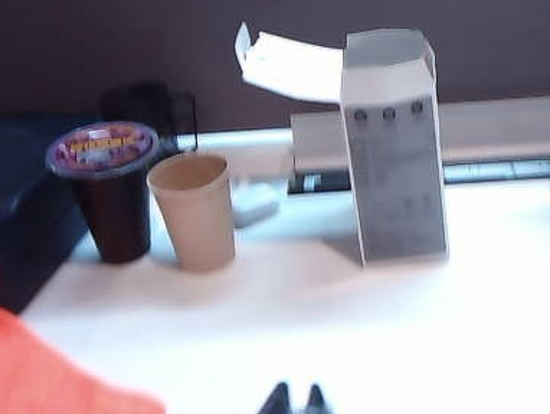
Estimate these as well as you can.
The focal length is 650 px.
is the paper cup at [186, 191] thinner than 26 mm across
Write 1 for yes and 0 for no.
0
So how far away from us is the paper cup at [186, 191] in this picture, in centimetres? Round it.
62
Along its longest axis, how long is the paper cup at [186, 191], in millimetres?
112
